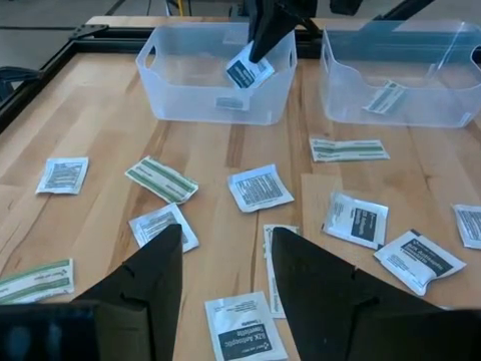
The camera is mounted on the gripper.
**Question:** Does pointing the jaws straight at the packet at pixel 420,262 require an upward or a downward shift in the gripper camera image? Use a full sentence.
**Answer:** To aim directly at the packet at pixel 420,262, the end effector must shift, in its own camera frame, down.

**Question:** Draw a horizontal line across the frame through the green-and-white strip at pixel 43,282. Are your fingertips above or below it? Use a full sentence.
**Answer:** The fingertips appear above the green-and-white strip at pixel 43,282 in the frame.

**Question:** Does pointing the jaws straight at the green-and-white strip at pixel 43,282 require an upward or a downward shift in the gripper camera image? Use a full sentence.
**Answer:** To aim directly at the green-and-white strip at pixel 43,282, the end effector must shift, in its own camera frame, down.

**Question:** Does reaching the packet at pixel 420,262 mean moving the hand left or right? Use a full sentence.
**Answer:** Horizontally, the packet at pixel 420,262 is offset from the gripper to the right.

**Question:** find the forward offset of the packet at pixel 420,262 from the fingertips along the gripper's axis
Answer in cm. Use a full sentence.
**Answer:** The packet at pixel 420,262 lies ahead of the gripper tips, along the gripper axis, by 14.4 centimetres.

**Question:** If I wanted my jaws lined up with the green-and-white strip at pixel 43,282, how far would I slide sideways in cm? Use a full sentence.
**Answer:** Laterally, the green-and-white strip at pixel 43,282 lies away from the gripper tips by 15.2 centimetres left.

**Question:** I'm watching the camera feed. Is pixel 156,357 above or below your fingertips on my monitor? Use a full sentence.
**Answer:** In the photo, pixel 156,357 is below the fingertips.

